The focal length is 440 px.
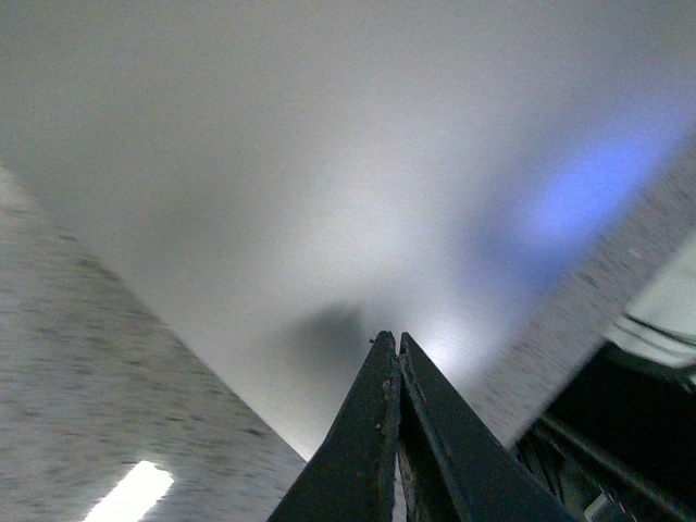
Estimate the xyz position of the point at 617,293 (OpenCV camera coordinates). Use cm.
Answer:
(11.9, 1.1, 19.1)

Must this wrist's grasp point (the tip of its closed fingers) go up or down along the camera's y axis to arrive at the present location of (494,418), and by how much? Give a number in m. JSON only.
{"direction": "down", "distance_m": 0.045}

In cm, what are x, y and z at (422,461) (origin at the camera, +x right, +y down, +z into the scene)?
(1.3, 3.3, 7.4)

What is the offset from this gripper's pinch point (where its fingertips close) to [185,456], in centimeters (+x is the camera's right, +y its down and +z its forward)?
(-7.0, 5.2, 5.8)

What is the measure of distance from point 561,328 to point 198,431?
15.3 centimetres

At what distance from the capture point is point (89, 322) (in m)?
0.15

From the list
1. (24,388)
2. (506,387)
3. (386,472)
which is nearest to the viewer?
(386,472)

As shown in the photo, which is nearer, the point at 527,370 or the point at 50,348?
the point at 50,348

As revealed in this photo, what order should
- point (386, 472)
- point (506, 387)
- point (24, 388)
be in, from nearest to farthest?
point (386, 472), point (24, 388), point (506, 387)

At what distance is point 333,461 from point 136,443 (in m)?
0.13

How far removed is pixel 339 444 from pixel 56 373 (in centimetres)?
13.7

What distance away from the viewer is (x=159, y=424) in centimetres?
15.8

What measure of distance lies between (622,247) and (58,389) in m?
0.23

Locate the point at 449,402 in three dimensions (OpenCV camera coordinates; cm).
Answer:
(1.8, 2.3, 7.5)

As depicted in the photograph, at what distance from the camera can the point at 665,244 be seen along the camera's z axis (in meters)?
0.19

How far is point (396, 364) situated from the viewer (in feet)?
0.28

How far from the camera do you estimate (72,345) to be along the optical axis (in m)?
0.15

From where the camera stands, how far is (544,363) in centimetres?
18.5

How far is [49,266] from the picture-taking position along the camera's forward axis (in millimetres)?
155

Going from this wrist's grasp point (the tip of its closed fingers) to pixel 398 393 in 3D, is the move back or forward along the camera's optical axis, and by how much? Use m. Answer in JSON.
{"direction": "back", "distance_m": 0.023}

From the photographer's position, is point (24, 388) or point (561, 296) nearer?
point (24, 388)

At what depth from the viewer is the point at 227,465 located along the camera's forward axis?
16.1 centimetres

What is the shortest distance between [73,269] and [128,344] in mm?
34

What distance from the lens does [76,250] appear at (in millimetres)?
155

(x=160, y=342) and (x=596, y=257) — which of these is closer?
(x=160, y=342)

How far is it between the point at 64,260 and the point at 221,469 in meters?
0.10

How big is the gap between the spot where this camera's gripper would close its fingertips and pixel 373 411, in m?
0.03
